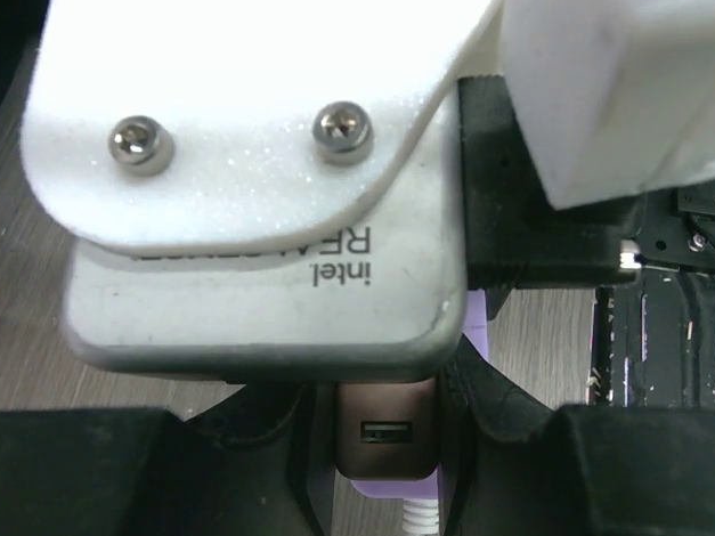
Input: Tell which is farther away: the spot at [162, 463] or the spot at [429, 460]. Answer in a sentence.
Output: Of the pair the spot at [162, 463] and the spot at [429, 460], the one farther out is the spot at [429, 460].
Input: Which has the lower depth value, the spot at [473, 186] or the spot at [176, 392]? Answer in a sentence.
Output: Comparing the spot at [473, 186] and the spot at [176, 392], the smaller distance from the camera belongs to the spot at [473, 186].
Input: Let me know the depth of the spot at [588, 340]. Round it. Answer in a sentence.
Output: The camera is separated from the spot at [588, 340] by 0.27 m.
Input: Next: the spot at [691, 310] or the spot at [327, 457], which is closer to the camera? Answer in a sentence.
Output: Of the spot at [691, 310] and the spot at [327, 457], the one in front from the camera's view is the spot at [327, 457].
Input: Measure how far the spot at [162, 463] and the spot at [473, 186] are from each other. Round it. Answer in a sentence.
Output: As the crow flies, the spot at [162, 463] to the spot at [473, 186] is 0.03 m.
